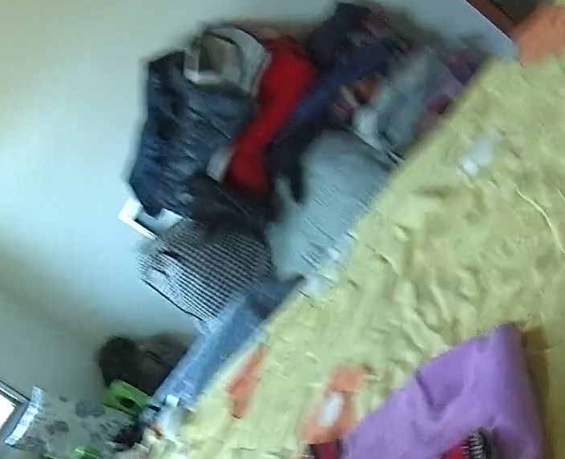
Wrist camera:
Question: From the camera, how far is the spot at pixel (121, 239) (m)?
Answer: 3.00 metres

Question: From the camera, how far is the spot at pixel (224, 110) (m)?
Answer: 2.03 metres

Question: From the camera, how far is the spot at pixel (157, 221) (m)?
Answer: 2.84 metres

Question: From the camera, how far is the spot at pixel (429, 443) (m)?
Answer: 0.30 metres

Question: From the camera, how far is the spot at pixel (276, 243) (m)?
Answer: 2.22 metres

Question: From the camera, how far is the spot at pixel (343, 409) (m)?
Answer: 0.46 metres

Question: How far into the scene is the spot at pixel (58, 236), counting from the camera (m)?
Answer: 3.06 metres

